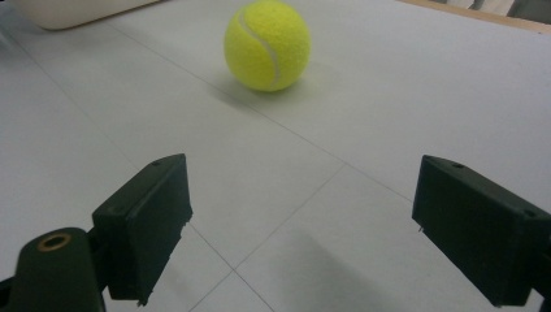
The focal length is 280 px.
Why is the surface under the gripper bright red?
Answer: It isn't red; it's white or pale grey.
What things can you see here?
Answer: A tennis ball, dark gripper fingers, a white lined surface, part of a pale object
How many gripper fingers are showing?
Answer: Two
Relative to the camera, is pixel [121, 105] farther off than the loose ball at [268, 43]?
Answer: yes
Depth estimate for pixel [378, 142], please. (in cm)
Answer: About 19.1 cm from the camera.
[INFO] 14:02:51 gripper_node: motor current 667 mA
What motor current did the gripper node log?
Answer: The gripper node logged a motor current of 667 mA.
